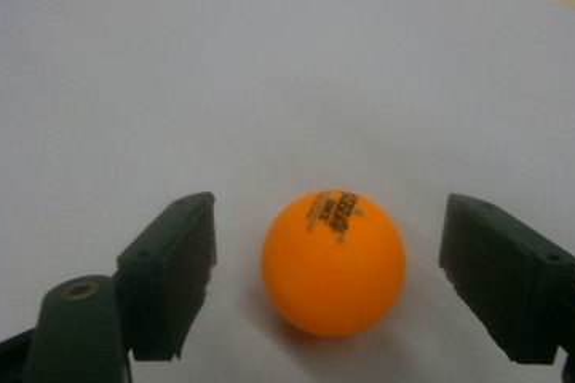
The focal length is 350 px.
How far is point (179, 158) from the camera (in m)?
0.141
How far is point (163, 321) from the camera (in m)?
0.065
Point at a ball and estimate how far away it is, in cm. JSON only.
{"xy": [334, 260], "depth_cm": 8.4}
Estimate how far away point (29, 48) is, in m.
0.170
